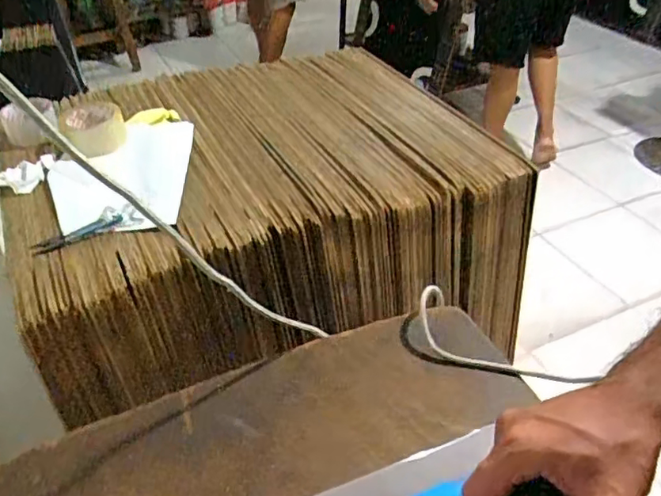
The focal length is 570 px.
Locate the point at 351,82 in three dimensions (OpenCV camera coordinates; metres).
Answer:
(0.041, -0.335, 1.154)

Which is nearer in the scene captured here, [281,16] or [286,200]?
[286,200]

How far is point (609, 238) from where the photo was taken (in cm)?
210.1

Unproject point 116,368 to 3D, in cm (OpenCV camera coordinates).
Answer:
(-27.7, 15.6, 72.3)

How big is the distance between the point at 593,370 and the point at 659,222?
2.831 ft

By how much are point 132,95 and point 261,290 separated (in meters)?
0.557

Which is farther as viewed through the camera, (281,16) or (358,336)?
(281,16)

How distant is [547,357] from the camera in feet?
5.406

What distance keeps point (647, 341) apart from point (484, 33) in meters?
2.586

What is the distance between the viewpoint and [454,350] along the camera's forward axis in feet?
2.323

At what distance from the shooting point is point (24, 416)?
85.4 centimetres

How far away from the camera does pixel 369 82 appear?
1155 mm

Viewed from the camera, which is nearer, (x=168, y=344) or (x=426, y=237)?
(x=168, y=344)

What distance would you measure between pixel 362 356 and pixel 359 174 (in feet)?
1.113

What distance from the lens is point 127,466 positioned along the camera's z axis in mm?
549

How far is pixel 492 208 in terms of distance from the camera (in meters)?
0.917

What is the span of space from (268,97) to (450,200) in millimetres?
422

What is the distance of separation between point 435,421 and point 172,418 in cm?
27.0

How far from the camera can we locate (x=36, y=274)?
68.9 centimetres

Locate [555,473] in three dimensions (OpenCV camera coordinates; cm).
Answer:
(13.3, 13.3, 34.5)

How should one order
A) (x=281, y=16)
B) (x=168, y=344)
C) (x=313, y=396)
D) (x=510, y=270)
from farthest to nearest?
(x=281, y=16) > (x=510, y=270) > (x=168, y=344) > (x=313, y=396)

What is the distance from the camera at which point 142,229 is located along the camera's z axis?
30.65 inches

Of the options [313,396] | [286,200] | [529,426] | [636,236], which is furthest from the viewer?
[636,236]
